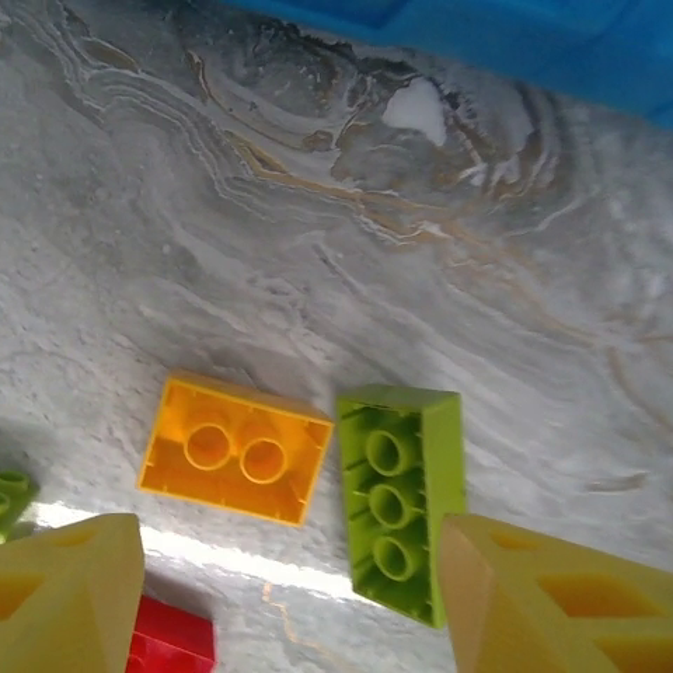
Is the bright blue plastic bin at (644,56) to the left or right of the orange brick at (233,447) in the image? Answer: right
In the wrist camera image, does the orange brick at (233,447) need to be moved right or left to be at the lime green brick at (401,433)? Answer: right
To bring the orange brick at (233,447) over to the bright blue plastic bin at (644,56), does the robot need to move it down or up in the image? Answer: up
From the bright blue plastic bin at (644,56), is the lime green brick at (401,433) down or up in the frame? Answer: down
